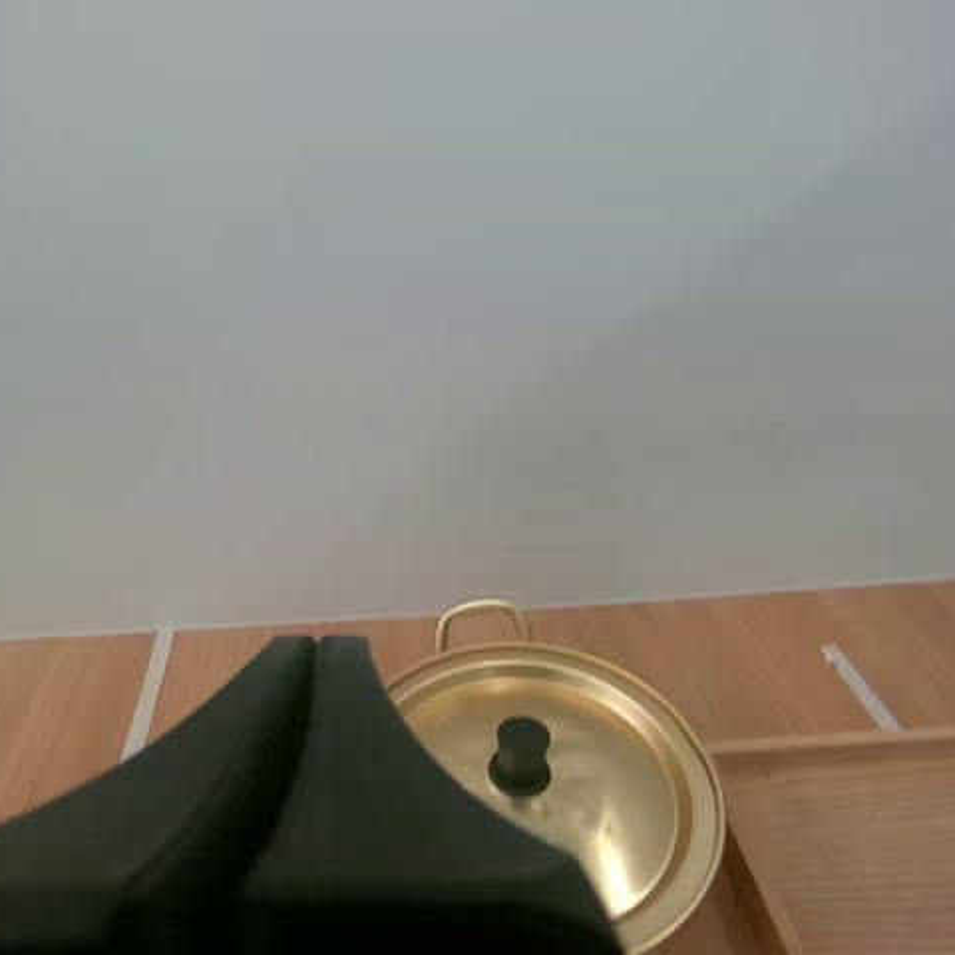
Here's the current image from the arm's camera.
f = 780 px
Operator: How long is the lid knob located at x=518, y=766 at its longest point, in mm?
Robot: Approximately 33mm.
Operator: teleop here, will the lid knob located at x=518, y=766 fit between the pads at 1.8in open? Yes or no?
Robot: Yes
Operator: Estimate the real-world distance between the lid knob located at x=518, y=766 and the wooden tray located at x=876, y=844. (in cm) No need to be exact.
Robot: It comes to 20cm.
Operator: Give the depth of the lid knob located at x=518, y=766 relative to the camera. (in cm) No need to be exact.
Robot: Roughly 33cm.
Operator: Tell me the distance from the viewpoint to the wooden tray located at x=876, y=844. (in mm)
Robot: Around 376mm.
